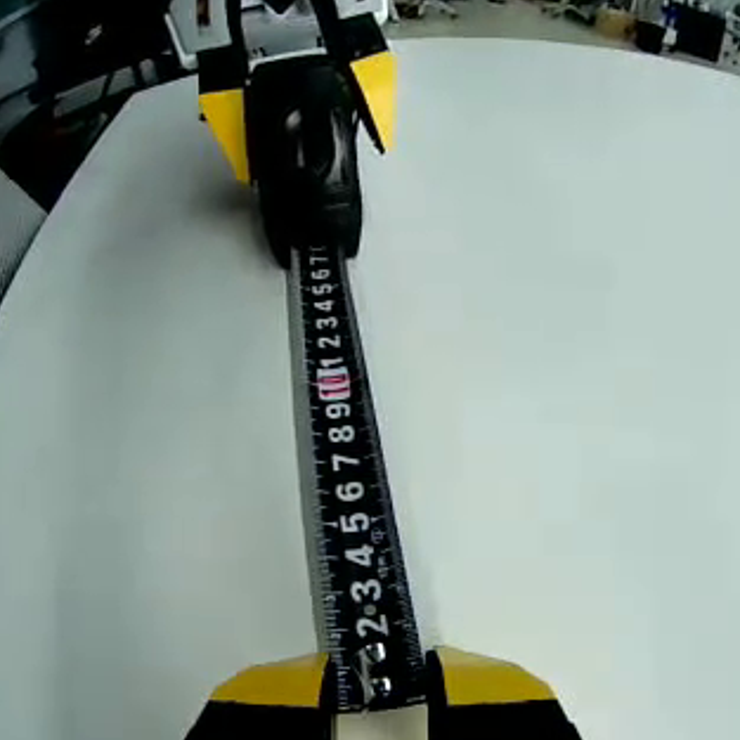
<question>Find the true width of the tape measure at column 358, row 570.</question>
<answer>around 2.3 centimetres</answer>
<question>Report the depth value at the tape measure at column 358, row 570.</question>
<answer>around 13.1 centimetres</answer>
